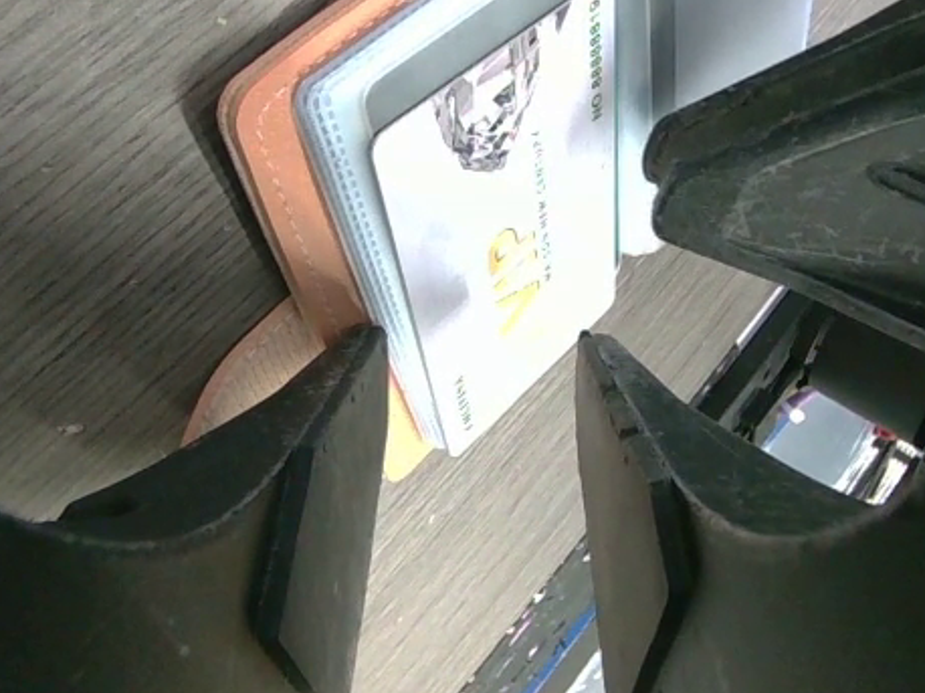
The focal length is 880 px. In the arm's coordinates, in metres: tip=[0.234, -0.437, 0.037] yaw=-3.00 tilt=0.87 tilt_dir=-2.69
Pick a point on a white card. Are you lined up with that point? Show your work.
White card: pixel (503, 215)
Spot straight below the gripper: (448, 319)
Gap right in the image ≈ 0.013 m
Gap up in the image ≈ 0.015 m
Image right, in the arm's axes = (cos(yaw), sin(yaw)) = (cos(-3.00), sin(-3.00)) = (-0.990, -0.141)
Image up, in the arm's axes = (-sin(yaw), cos(yaw)) = (0.141, -0.990)
Move = gap right × image right + gap up × image up = 0.013 × (-0.990, -0.141) + 0.015 × (0.141, -0.990) = (-0.011, -0.017) m
New position = tip + move = (0.234, -0.437) + (-0.011, -0.017) = (0.223, -0.454) m
Distance to move = √((-0.011)² + (-0.017)²) = 0.02025 m
Lined up (within 0.02 m)? 0.02025 ≥ 0.02, so no
